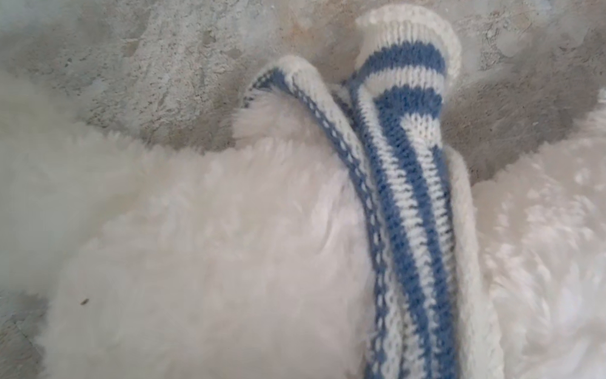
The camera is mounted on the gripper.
depth to the striped sweater near [407, 227] (mm): 98
the surface at [102, 283] camera range (mm): 117
Euclidean distance the striped sweater near [407, 227] to the surface at [388, 106] (mm): 38
